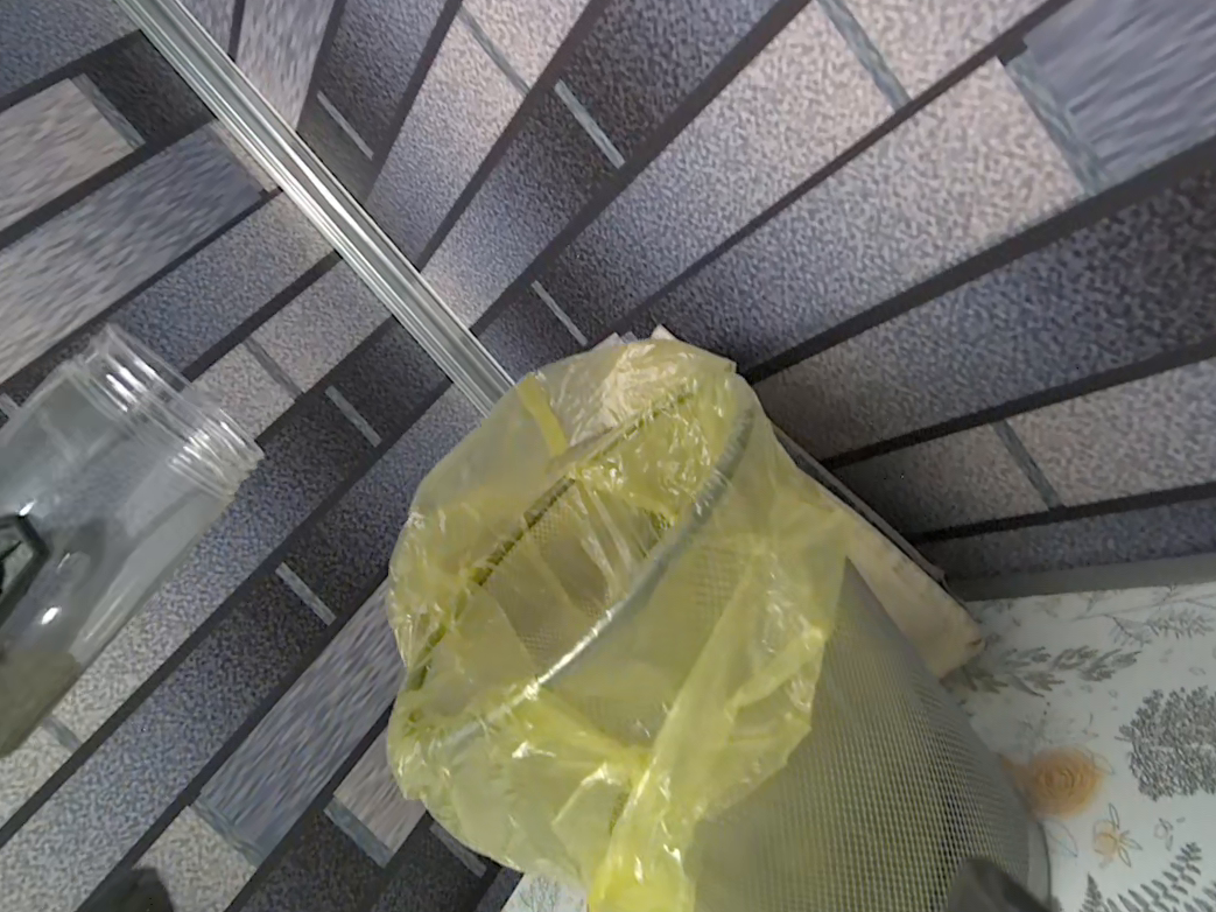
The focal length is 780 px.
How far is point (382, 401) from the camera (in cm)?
81.3
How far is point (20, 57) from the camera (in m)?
0.712
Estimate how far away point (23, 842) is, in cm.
60.4
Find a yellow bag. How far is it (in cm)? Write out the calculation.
Pixel: (658, 730)
Endpoints: (478, 850), (803, 474)
Size in pixels = √((803 - 478)² + (850 - 474)²) = 497 px
Actual size ≈ 20.6 cm
Depth = focal length · actual size / size in pixels = 780 · 20.6 / 497 = 32.3 cm
